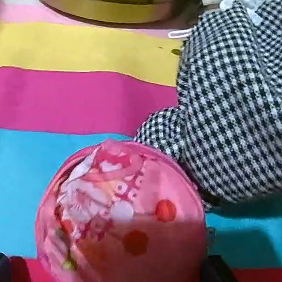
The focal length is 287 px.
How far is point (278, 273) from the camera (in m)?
0.137
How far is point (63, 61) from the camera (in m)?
0.169
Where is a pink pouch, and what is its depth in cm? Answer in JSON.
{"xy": [121, 229], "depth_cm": 10.1}
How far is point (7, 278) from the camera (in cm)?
10.8
